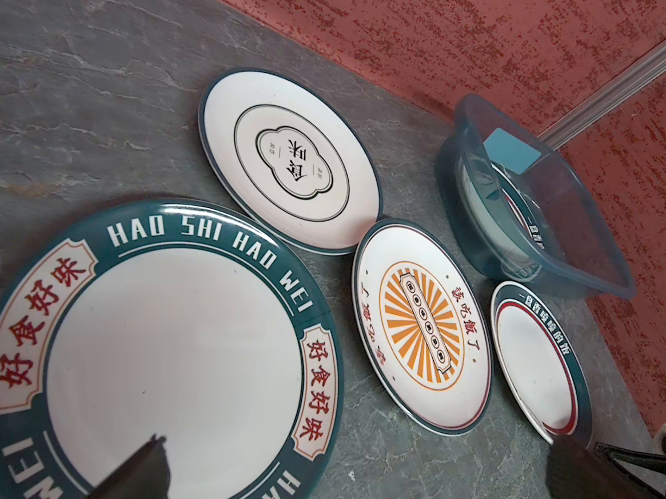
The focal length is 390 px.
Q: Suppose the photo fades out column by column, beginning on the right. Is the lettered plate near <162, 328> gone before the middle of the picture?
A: No.
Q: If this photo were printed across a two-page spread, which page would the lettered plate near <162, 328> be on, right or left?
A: Left.
